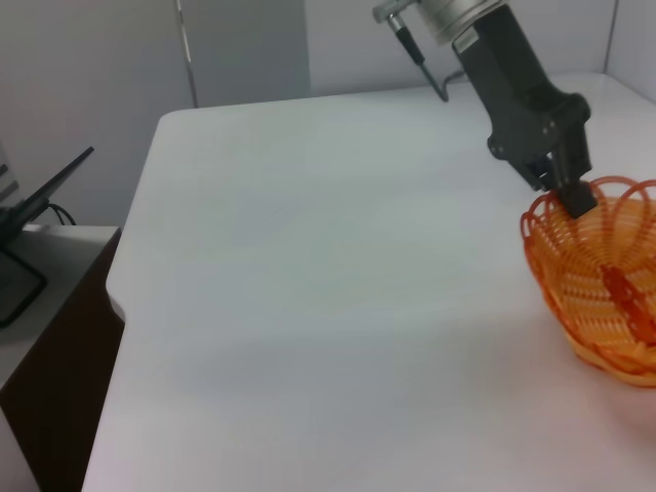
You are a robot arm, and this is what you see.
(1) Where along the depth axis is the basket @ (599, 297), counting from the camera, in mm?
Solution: Around 426mm.
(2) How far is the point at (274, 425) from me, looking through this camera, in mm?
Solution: Around 357mm.
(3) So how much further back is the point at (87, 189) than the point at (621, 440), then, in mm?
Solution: Around 949mm.
